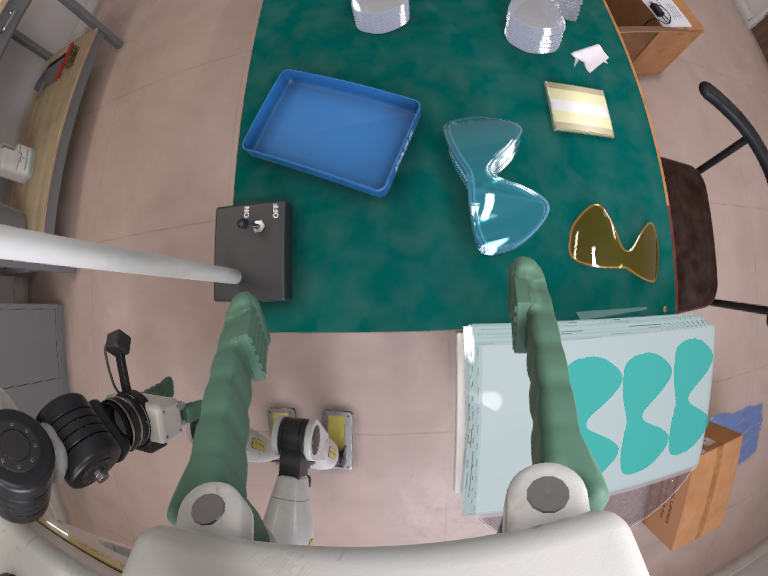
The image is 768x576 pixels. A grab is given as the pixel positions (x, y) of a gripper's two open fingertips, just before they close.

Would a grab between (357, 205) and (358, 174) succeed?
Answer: Yes

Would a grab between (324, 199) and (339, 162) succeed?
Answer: Yes

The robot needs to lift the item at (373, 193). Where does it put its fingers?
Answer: [[338, 168], [342, 198]]

